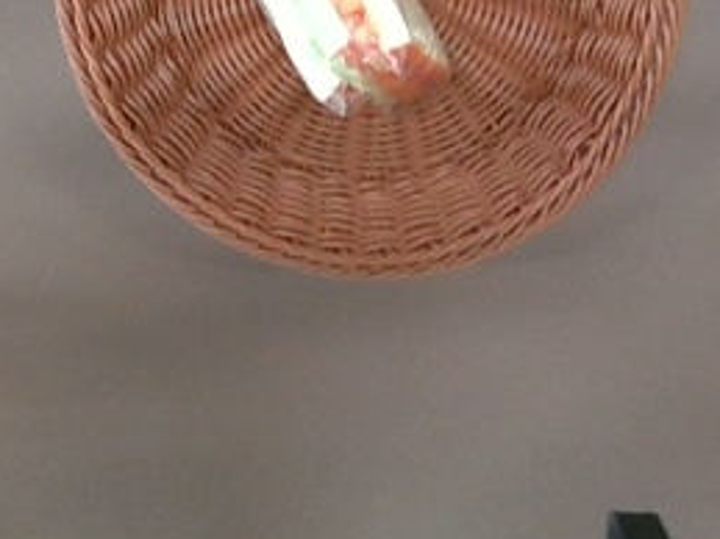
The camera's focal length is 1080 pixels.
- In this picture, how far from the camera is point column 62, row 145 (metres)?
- About 0.584 metres.
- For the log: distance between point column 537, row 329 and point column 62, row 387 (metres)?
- My estimate is 0.277 metres.
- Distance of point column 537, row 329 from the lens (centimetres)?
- About 61.1 centimetres.
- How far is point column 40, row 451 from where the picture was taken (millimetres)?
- About 654 millimetres from the camera.
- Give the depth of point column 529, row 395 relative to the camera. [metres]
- 0.626 metres.
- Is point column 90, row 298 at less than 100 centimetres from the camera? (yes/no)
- Yes
